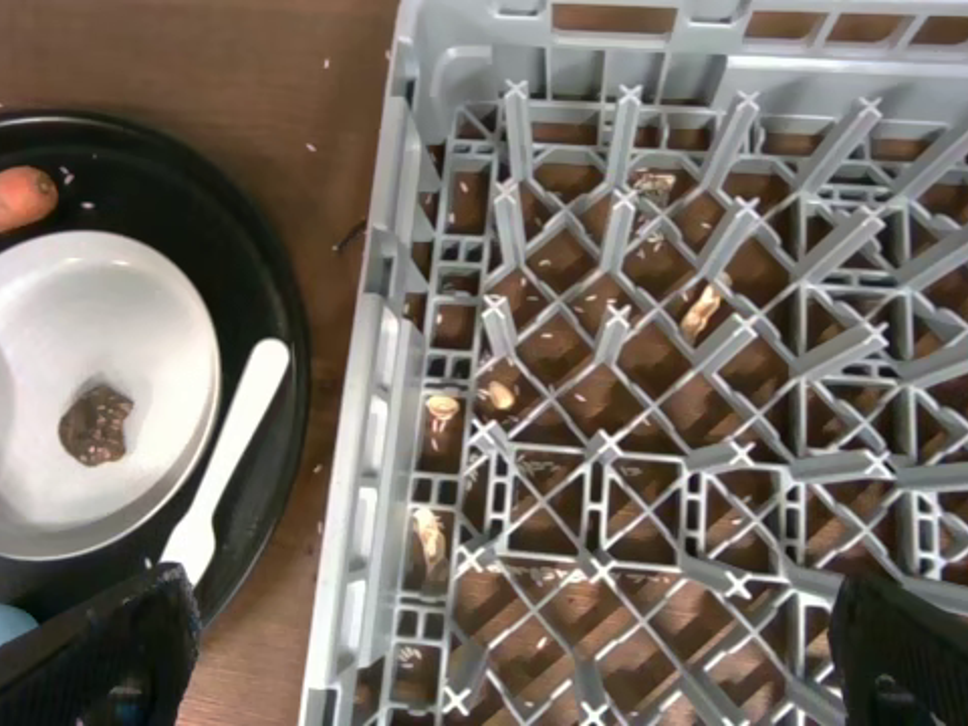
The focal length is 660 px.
open gripper how much for the food scrap (cm)? Just the number. Answer: 3.7
Give me the range from the camera to the food scrap. (Unit: cm) Just the number. Answer: 36.1
